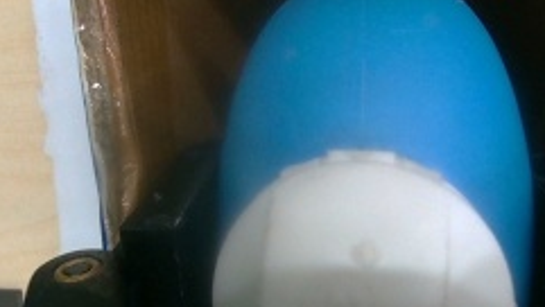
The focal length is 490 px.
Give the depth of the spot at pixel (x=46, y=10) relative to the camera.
About 28.7 centimeters from the camera.
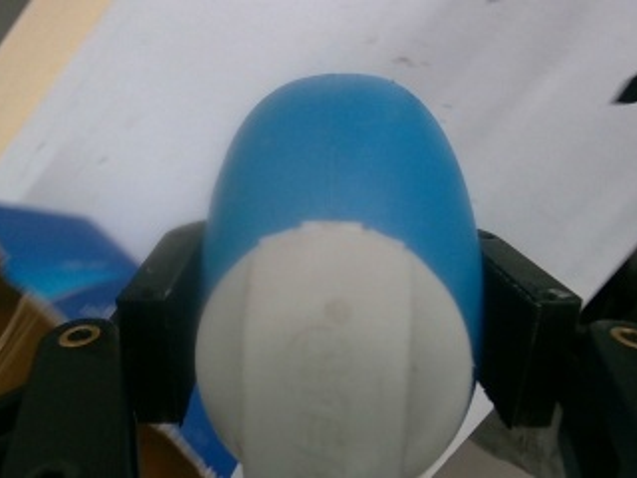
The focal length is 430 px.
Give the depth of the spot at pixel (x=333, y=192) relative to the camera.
About 7.1 centimeters from the camera.
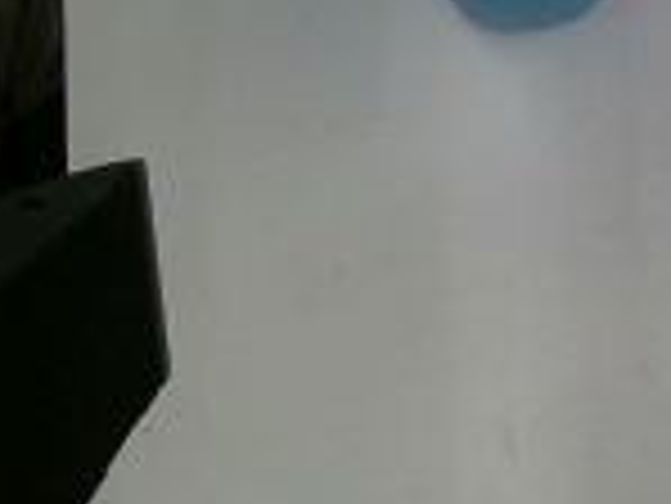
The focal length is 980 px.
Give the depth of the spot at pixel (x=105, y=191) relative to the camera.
About 9.2 centimeters from the camera.
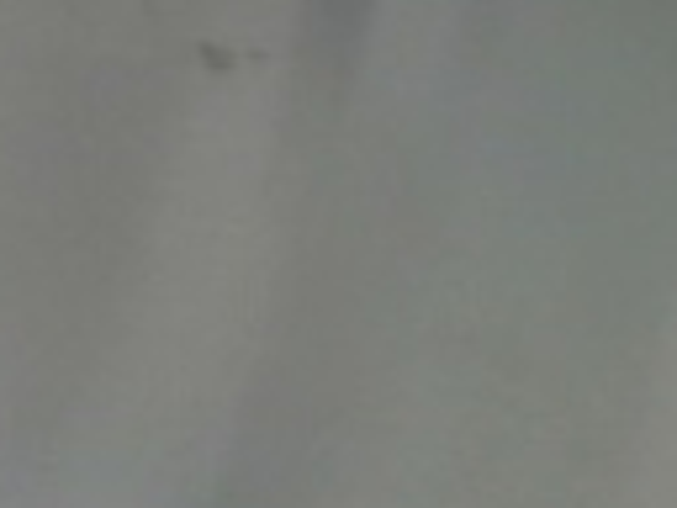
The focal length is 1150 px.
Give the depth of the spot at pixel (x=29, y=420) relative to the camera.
About 27.4 centimeters from the camera.
